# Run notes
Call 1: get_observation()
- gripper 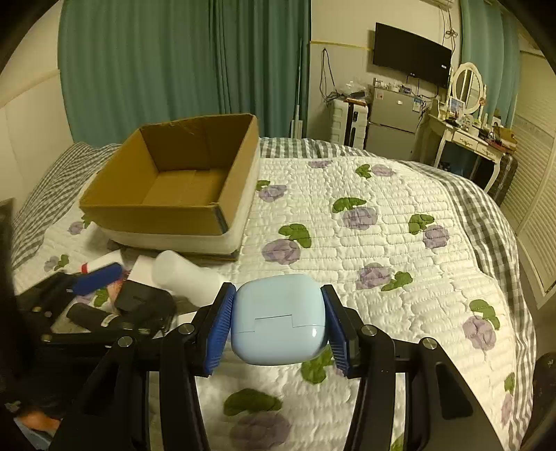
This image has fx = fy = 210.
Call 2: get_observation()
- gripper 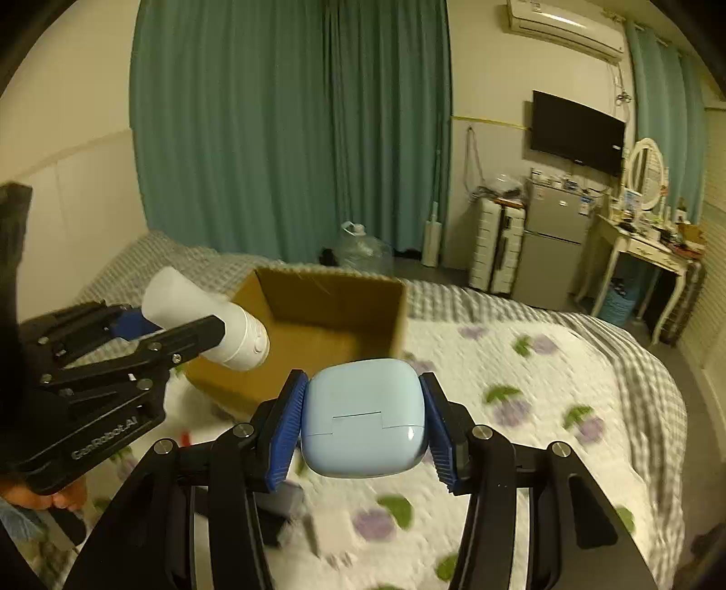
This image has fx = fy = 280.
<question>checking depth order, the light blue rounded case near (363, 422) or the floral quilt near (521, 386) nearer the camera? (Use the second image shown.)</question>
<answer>The light blue rounded case sits closer.</answer>
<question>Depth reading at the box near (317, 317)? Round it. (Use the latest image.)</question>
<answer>Approximately 42 centimeters.</answer>
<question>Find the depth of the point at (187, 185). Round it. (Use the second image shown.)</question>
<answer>I'd estimate 101 centimeters.</answer>
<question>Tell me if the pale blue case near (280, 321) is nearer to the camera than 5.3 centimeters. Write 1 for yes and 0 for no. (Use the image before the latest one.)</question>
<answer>0</answer>
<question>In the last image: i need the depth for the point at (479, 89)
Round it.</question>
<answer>Its depth is about 138 centimeters.</answer>
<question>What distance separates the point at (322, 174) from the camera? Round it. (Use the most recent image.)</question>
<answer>I'd say 198 centimeters.</answer>
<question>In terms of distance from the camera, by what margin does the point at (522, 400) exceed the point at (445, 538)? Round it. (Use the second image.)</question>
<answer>About 10 centimeters further away.</answer>
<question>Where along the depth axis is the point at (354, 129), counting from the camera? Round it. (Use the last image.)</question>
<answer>The depth is 190 centimeters.</answer>
